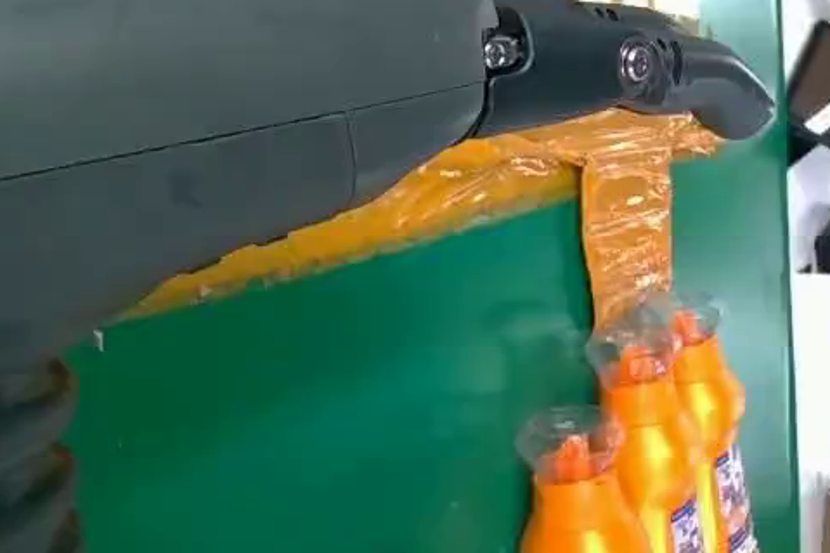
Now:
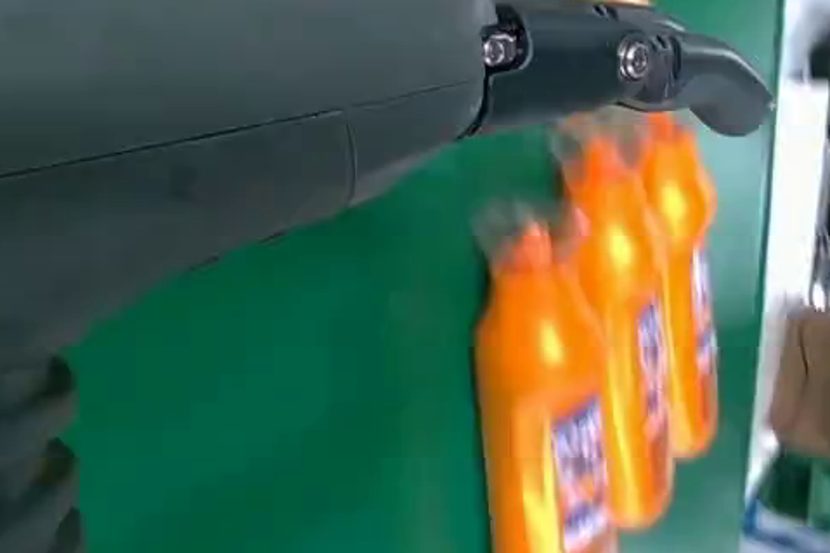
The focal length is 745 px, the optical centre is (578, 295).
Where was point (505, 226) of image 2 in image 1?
[547, 437]
